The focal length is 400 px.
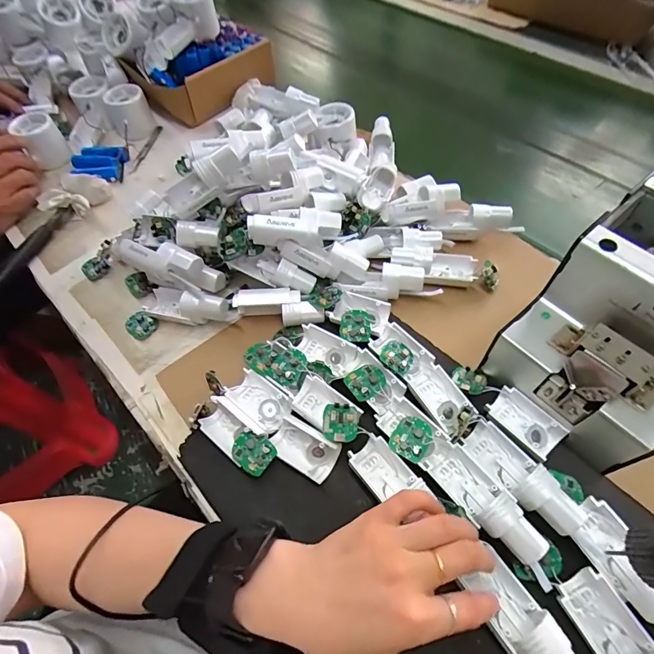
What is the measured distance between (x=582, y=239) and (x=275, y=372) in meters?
0.260

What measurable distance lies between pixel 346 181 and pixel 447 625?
0.405 meters

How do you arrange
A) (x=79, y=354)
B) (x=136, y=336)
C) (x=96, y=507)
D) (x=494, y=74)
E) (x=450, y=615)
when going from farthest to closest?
1. (x=79, y=354)
2. (x=494, y=74)
3. (x=136, y=336)
4. (x=96, y=507)
5. (x=450, y=615)

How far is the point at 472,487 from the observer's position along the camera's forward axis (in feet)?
1.012

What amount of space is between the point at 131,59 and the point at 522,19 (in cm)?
77.1

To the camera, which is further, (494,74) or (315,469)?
(494,74)

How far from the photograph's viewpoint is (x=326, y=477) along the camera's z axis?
32.9 cm

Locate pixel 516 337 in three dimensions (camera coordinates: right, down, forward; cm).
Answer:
(15.0, 0.8, 31.7)

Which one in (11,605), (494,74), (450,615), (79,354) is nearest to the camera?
(450,615)

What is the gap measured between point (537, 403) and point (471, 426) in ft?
0.183

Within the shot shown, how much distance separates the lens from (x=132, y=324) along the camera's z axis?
43.4 cm

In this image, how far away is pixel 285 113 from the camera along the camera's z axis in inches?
20.44

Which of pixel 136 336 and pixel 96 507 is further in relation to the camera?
pixel 136 336

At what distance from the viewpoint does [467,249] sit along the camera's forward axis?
0.467 meters

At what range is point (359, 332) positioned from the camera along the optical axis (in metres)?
0.381

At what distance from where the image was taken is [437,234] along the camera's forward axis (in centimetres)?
43.6

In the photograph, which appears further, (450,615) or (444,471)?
(444,471)

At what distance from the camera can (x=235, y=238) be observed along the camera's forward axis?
1.339 ft

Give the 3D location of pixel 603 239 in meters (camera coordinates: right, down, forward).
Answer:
(0.191, -0.061, 0.276)

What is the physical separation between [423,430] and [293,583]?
147 mm

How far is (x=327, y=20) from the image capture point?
109.0 centimetres

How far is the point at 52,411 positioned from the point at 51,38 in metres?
0.737

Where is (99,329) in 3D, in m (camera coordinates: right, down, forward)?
(-0.251, 0.003, 0.441)
